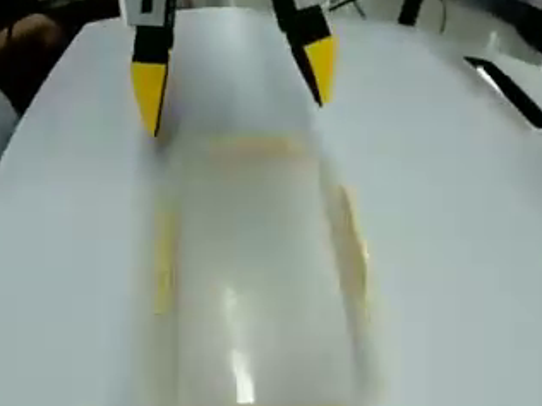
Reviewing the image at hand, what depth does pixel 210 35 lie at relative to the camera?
15.13 inches

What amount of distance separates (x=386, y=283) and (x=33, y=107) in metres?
0.339

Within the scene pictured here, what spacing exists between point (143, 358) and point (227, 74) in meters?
0.259

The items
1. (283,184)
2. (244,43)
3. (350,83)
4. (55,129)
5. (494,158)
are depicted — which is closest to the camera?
(283,184)

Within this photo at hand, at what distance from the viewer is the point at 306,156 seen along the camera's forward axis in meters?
0.257

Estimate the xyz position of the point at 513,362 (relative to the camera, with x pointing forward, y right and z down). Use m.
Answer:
(0.170, 0.151, 0.088)

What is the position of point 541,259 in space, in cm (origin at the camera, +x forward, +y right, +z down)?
(22.4, 21.1, 3.2)

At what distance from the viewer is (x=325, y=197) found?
0.234 meters

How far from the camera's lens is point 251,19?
0.424m

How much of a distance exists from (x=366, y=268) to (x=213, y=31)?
1.074 feet

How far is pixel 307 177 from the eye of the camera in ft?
0.801

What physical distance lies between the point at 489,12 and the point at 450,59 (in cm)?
477.8

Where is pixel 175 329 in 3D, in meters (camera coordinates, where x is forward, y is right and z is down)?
(0.169, -0.047, 0.062)

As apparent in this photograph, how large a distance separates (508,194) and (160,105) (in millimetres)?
276

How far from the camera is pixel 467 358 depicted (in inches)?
6.71

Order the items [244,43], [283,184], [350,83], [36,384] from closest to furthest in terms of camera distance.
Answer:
1. [36,384]
2. [283,184]
3. [350,83]
4. [244,43]

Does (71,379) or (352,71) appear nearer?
(71,379)

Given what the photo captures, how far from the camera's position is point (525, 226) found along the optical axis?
24.3 centimetres

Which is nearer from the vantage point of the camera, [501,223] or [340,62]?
[501,223]

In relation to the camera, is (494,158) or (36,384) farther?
(494,158)

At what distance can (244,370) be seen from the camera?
0.159 metres

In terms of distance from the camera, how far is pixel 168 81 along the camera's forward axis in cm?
31.3

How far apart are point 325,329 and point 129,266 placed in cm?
11.2
